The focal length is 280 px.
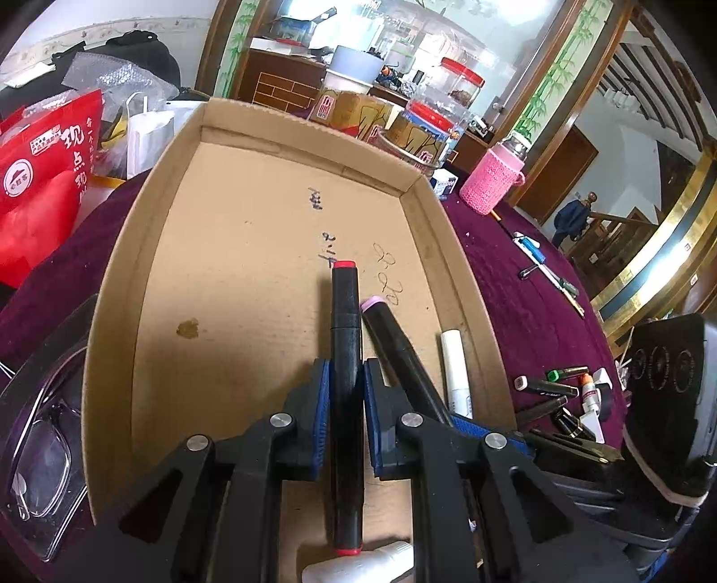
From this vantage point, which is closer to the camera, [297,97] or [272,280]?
[272,280]

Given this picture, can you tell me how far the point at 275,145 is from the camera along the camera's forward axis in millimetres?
196

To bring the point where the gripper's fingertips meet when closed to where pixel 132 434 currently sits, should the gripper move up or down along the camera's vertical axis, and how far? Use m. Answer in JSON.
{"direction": "down", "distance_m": 0.023}

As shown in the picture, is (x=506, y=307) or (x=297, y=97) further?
(x=297, y=97)

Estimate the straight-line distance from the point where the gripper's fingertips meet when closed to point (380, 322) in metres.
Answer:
0.038

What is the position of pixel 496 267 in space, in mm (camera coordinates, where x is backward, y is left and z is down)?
(-367, -225, -40)

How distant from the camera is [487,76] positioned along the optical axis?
0.918 m

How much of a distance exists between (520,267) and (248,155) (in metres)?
0.457

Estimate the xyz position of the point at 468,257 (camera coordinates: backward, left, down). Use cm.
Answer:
(-34.6, -16.8, -5.1)

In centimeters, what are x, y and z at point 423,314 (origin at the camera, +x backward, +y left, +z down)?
(-19.4, -5.7, 1.4)

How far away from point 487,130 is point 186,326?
1347 millimetres

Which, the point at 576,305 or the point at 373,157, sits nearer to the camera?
the point at 373,157

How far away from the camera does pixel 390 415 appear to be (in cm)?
8.3

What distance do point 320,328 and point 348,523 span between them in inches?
3.92

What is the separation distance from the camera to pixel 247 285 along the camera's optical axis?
0.457ft

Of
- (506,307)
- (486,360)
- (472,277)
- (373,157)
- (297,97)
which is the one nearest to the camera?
(486,360)

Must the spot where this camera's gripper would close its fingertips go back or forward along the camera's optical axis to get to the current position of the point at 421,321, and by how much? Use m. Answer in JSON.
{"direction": "forward", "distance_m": 0.059}

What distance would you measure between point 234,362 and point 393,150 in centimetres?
25.8

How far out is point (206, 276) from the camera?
13.1 cm

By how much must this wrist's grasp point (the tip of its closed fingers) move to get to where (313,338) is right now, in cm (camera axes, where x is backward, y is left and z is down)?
(-1.1, 1.6, -1.2)

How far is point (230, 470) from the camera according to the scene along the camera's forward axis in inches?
2.48

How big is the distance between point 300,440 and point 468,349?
0.144m

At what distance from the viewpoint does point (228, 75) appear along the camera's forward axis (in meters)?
1.041

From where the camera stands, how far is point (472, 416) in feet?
0.526

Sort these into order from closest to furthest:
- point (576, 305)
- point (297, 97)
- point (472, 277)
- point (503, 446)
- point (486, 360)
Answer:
point (503, 446) < point (486, 360) < point (472, 277) < point (576, 305) < point (297, 97)

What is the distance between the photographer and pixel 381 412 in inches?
3.33

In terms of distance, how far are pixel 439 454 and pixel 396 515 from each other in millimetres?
86
